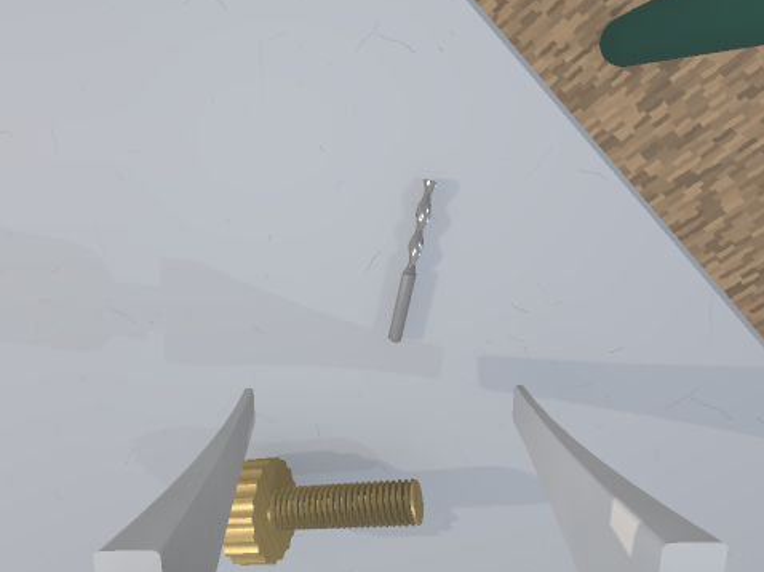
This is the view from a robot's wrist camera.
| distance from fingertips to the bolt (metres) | 0.064 |
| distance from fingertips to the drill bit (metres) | 0.047 |
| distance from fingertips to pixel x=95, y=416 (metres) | 0.161 |
